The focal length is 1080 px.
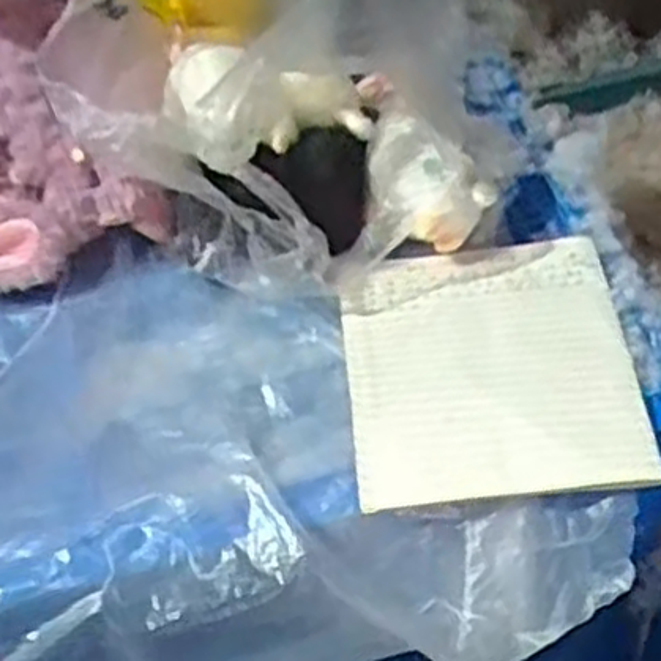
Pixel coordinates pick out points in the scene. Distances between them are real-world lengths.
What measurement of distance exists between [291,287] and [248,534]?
0.17m

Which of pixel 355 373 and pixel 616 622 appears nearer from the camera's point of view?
pixel 355 373

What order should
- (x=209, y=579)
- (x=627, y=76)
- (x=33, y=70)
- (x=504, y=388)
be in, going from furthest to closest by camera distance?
(x=627, y=76), (x=33, y=70), (x=504, y=388), (x=209, y=579)

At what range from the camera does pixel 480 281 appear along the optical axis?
0.70 metres

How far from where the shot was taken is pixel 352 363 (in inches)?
25.89

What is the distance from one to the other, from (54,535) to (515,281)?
1.069 ft

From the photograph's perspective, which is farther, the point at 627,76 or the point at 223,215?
the point at 627,76

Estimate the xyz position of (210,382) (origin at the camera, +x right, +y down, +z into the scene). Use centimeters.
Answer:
(-7.3, 3.2, 66.2)

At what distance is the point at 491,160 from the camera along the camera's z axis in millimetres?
756

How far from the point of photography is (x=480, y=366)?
0.65m

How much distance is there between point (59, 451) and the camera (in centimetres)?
64.1

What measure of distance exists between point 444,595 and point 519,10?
133.6cm

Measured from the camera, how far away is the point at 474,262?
71.3 centimetres

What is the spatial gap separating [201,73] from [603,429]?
0.38m

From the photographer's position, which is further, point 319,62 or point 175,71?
point 175,71

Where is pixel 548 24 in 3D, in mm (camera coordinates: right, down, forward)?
(352, -492, 1756)

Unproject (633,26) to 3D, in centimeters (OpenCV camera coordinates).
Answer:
(47.8, -47.9, 171.0)

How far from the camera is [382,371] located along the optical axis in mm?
655

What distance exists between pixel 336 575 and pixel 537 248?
0.27 metres

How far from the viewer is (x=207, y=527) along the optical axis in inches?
23.01

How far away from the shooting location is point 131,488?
60.9 centimetres

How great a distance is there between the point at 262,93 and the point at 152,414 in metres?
0.20

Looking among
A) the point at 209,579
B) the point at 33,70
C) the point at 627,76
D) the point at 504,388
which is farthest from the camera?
the point at 627,76
